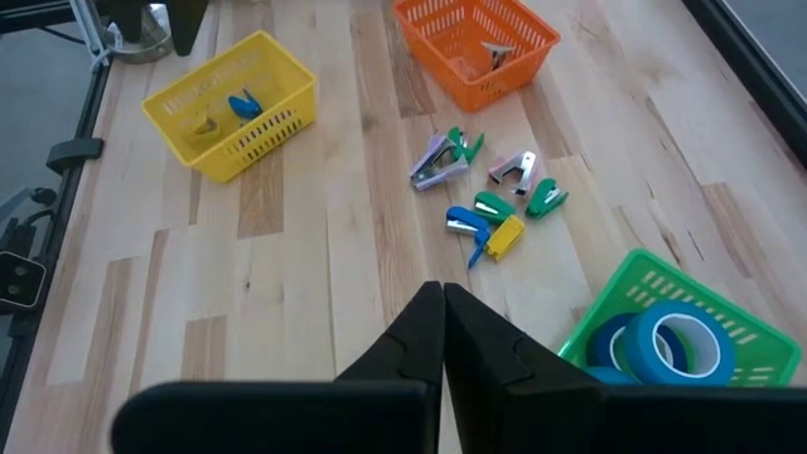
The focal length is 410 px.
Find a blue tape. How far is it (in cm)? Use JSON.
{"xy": [676, 314], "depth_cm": 27.8}
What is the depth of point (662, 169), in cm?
38.9
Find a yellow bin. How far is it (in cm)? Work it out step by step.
Position in the image: (197, 121)
Edge pixels: (206, 62), (269, 150)
Span in the image = √((269 - 206)² + (150 - 62)²) = 108 px
Real span ≈ 11.9 cm
Distance = focal length · real span / span in the image = 410 · 11.9 / 108 = 45.2 cm
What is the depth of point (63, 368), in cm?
35.5
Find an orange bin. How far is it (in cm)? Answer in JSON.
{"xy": [447, 25], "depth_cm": 49.4}
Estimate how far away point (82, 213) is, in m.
0.43
